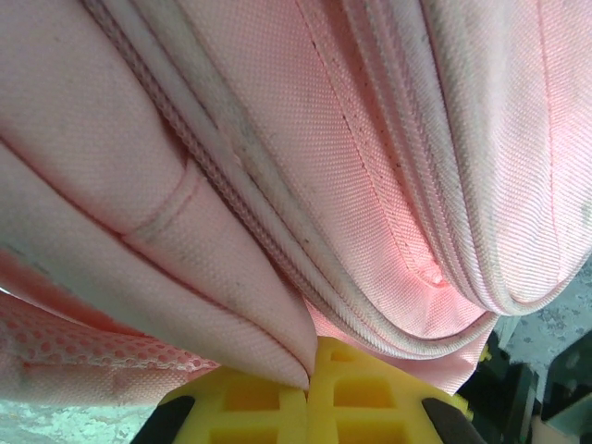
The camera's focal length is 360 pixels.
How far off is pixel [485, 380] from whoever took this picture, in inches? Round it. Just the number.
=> 8
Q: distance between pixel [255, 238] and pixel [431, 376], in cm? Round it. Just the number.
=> 9
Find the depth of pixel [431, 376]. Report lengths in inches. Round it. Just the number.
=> 5
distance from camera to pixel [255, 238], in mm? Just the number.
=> 72
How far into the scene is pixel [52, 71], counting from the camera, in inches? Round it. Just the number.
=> 2
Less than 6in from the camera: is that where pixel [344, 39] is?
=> yes
